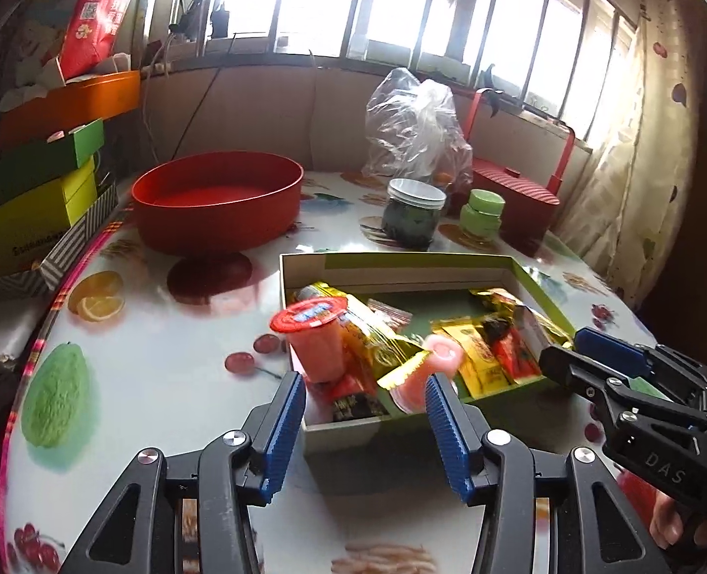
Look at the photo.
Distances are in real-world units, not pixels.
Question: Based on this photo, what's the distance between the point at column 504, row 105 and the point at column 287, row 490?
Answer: 76.7cm

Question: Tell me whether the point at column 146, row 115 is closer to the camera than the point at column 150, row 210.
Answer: no

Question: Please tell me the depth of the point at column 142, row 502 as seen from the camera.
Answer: 4.5cm from the camera.

